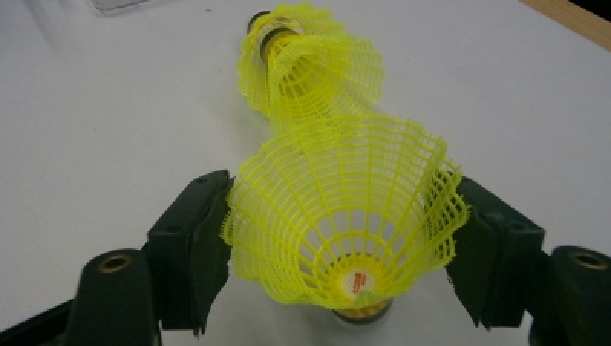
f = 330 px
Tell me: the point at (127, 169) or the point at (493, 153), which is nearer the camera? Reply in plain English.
The point at (127, 169) is in front.

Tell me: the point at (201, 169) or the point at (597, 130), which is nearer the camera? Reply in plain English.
The point at (201, 169) is in front.

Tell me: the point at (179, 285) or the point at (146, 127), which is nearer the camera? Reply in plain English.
The point at (179, 285) is in front.

